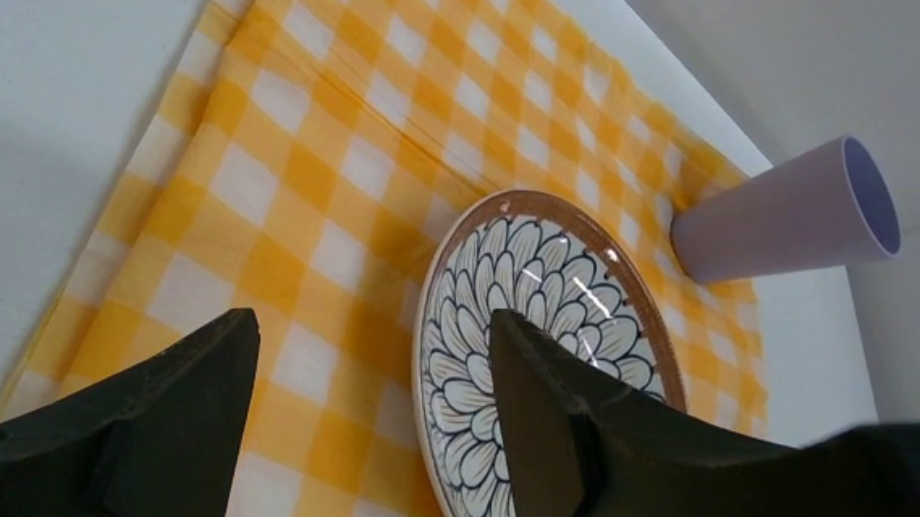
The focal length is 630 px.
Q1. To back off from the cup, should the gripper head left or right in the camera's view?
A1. Left.

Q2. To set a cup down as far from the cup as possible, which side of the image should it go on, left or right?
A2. Left.

